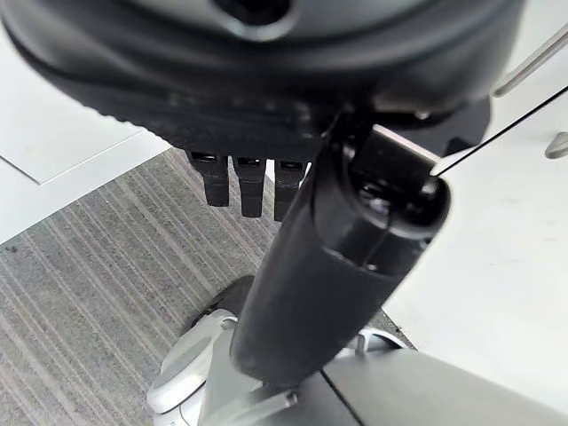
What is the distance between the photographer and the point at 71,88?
2.16 inches

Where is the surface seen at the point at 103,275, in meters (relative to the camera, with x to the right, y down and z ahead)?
(-0.378, 0.102, 0.537)

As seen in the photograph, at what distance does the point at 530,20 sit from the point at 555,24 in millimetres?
14

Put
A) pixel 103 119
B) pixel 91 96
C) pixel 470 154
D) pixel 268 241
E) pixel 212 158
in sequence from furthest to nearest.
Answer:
pixel 268 241 > pixel 103 119 > pixel 470 154 > pixel 212 158 > pixel 91 96

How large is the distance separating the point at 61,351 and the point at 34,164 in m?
0.339

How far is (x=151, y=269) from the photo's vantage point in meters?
0.559

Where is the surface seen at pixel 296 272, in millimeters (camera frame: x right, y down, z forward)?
(0, 11, 62)

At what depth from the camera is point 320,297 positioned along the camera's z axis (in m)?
0.064

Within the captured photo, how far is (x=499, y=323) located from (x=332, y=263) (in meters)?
0.451

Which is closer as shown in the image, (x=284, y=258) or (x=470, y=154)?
(x=284, y=258)

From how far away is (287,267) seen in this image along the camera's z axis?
6.3 cm

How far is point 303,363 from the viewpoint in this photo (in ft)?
0.263

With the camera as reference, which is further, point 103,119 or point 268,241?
point 268,241

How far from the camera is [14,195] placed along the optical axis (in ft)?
1.556

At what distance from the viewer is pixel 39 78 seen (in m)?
0.368

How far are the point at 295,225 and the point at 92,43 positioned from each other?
1.93 inches

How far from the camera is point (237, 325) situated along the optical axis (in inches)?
3.41

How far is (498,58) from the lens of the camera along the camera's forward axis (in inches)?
1.92

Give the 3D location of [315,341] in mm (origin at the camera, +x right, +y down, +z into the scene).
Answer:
(5, 31, 73)

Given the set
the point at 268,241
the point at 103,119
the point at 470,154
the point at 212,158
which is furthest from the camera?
the point at 268,241

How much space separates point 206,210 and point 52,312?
33.6 centimetres

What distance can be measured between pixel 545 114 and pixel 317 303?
0.241 metres

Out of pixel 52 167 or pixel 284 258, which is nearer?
pixel 284 258
